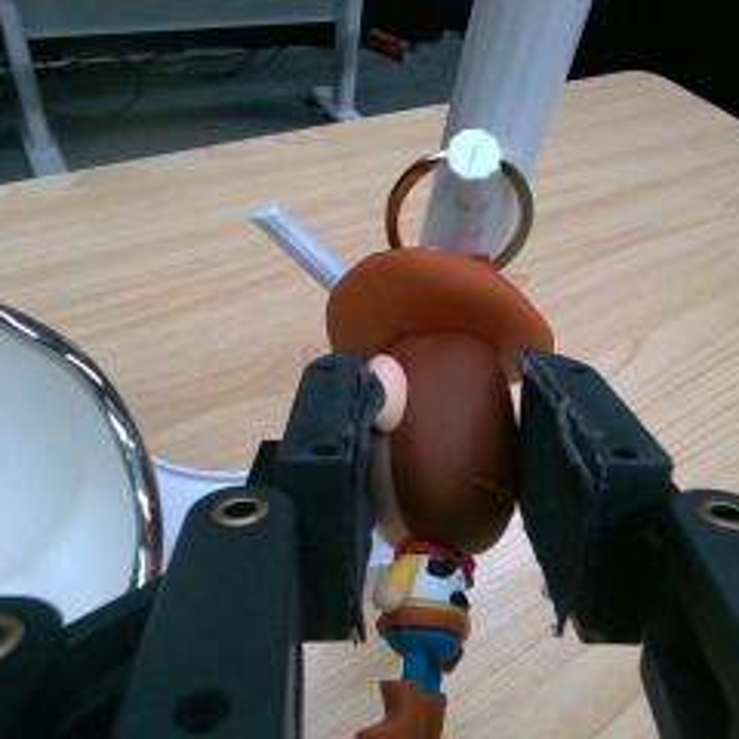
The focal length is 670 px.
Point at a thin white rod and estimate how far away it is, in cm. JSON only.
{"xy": [303, 250], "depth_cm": 16.6}
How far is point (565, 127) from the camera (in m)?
0.465
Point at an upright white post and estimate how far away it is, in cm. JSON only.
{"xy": [518, 69], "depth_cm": 11.6}
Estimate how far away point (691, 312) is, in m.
0.339
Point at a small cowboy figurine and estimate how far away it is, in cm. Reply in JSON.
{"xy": [441, 448], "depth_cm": 9.7}
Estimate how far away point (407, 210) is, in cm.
37.0
